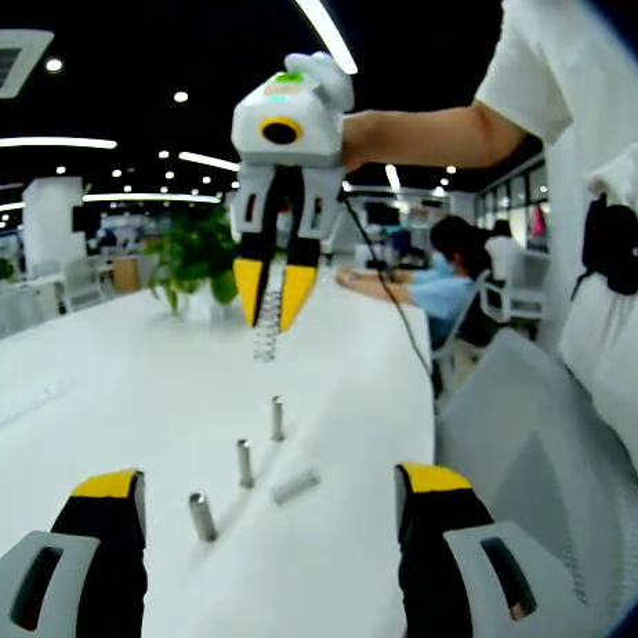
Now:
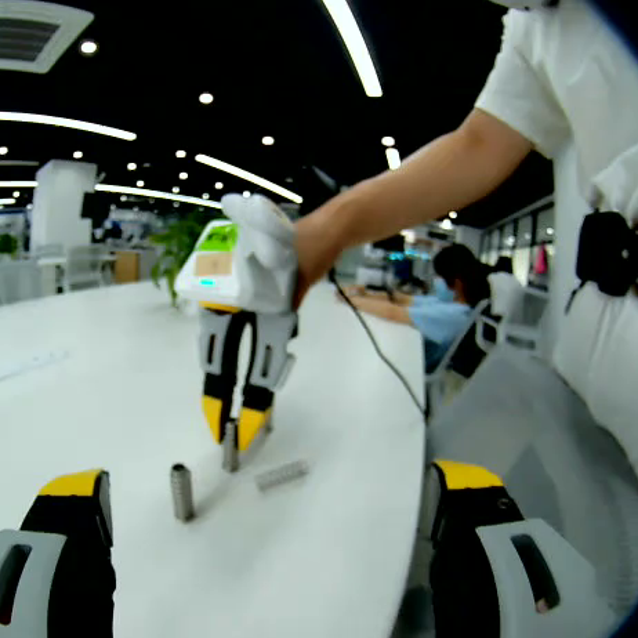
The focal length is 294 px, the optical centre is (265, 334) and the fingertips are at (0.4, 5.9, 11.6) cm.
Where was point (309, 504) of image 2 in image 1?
[322, 514]
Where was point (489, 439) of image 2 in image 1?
[495, 429]
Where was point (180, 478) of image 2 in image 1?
[198, 507]
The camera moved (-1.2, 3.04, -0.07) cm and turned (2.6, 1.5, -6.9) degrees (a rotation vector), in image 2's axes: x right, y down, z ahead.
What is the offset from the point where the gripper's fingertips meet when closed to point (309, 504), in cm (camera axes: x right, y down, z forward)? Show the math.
In image 1: (322, 514)
Lens distortion: too large to triangulate
Estimated depth ≈ 22.6 cm
Right of the camera ≈ 3.9 cm
Down from the camera ≈ 15.0 cm
Offset = (right, down, depth) − fingertips = (3.9, 15.0, 22.6) − (0.4, 5.9, 11.6) = (3.5, 9.1, 11.0) cm
Between the fingers? no
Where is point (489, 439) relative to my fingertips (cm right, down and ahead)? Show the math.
In image 1: (495, 429)
Lens distortion: too large to triangulate
Estimated depth ≈ 23.0 cm
Right of the camera ≈ 23.8 cm
Down from the camera ≈ 11.2 cm
Offset = (right, down, depth) − fingertips = (23.8, 11.2, 23.0) − (0.4, 5.9, 11.6) = (23.4, 5.3, 11.4) cm
Between the fingers? no
